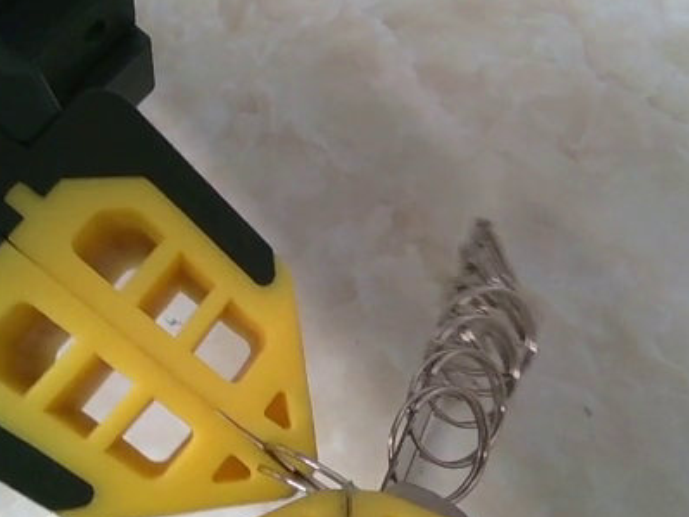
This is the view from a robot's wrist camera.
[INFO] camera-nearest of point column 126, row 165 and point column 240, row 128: Point column 126, row 165.
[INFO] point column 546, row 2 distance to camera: 0.323m.
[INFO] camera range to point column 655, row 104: 0.288m.
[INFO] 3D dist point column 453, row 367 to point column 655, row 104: 0.145m.
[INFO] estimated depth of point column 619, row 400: 0.235m.
